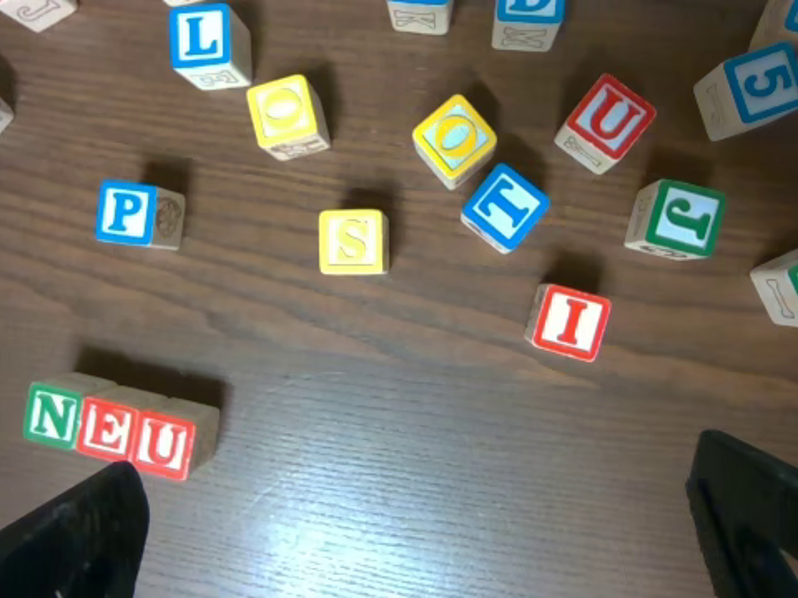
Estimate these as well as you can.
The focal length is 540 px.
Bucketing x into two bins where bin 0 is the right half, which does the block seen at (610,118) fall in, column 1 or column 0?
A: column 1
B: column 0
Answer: B: column 0
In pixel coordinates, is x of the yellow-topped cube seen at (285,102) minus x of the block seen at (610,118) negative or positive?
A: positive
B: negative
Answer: B: negative
